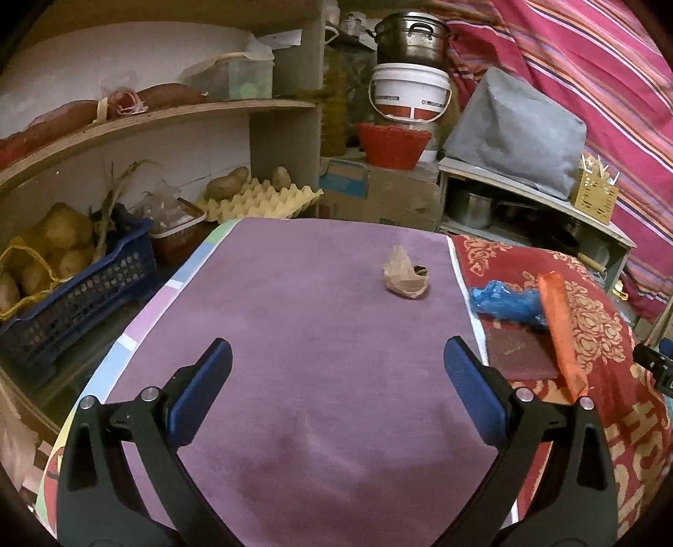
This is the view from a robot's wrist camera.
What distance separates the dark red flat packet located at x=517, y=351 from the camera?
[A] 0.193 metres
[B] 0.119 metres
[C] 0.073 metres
A
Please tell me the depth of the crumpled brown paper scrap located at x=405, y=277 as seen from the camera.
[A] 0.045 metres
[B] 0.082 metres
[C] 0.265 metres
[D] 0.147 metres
C
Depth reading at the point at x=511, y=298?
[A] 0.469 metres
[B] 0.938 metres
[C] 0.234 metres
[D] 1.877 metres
C
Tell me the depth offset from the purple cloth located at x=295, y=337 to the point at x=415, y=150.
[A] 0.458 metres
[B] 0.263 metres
A
